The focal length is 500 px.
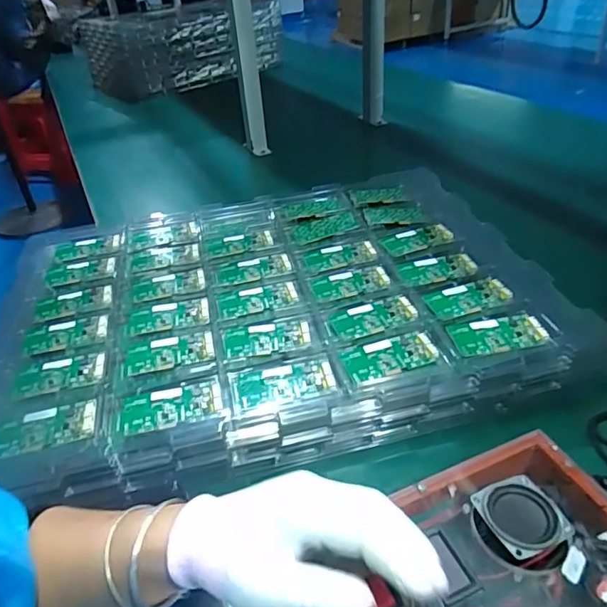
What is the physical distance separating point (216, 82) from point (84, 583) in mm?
1845

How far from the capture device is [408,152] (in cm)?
121.5

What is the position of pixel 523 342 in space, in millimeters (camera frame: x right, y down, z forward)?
(230, 40, 529)

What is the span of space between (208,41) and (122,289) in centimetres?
147.4

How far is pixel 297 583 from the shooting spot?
0.875 ft

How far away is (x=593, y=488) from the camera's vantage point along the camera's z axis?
15.21 inches

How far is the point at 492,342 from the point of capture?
0.53m

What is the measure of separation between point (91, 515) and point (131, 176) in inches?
34.82

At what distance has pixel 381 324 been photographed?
56.3cm

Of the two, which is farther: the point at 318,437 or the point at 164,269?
the point at 164,269

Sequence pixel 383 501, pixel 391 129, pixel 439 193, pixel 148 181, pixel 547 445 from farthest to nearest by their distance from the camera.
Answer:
1. pixel 391 129
2. pixel 148 181
3. pixel 439 193
4. pixel 547 445
5. pixel 383 501

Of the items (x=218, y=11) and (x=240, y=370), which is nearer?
(x=240, y=370)

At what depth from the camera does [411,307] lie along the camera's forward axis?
57.7cm

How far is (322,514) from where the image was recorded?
28.3 centimetres

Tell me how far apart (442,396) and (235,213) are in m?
0.45

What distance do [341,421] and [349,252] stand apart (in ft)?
0.88

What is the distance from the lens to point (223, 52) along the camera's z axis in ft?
5.94

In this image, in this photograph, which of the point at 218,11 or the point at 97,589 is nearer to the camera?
the point at 97,589

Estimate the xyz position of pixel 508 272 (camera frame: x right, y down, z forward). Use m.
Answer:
(0.249, -0.038, 0.609)

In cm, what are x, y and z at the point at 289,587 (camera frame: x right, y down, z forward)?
(-0.7, 14.8, 26.6)

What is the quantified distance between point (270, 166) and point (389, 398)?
89.1cm

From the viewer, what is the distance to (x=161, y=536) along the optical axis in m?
0.31

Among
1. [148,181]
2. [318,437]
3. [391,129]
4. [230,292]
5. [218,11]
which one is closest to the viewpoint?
[318,437]
